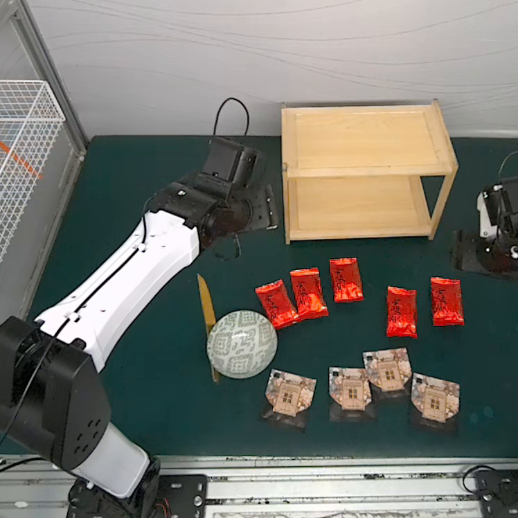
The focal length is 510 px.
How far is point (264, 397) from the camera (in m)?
0.85
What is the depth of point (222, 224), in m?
0.61
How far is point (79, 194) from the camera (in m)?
1.15
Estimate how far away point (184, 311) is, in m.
0.95
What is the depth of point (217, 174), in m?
0.65
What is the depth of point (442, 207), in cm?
97.8
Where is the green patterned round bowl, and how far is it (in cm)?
(242, 343), 90.2 cm
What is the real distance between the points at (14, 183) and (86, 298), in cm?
30.0
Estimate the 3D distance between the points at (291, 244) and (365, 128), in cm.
28.6
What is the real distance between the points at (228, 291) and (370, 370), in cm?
29.8
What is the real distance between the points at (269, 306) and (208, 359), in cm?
15.2
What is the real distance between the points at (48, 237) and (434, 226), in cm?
83.4
